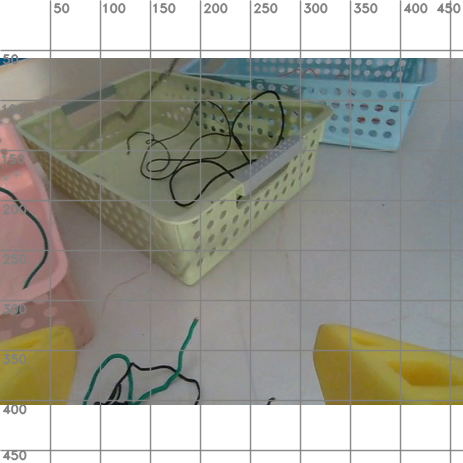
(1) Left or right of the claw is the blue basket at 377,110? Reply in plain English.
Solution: In the photo, the blue basket at 377,110 is found to the right of the gripper.
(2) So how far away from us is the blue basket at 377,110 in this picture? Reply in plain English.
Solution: The camera is separated from the blue basket at 377,110 by 0.363 m.
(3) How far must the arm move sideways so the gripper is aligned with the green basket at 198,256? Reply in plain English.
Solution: The lateral move that lines the hand up with the green basket at 198,256 is 0.005 m right.
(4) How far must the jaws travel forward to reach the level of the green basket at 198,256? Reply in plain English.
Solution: To be level with the green basket at 198,256, the gripper must still advance 0.156 m.
